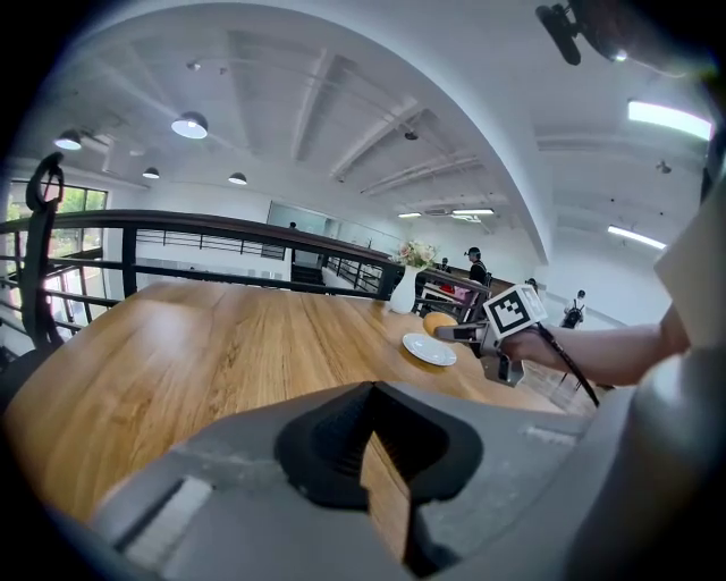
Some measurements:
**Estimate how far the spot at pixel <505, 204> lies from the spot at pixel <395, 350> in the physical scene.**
about 4.775 m

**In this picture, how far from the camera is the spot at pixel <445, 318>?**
about 0.360 m

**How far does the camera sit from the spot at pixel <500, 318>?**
about 0.231 m

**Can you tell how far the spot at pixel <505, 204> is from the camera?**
about 3.133 m

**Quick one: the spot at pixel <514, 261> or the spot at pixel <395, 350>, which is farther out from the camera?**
the spot at pixel <514, 261>

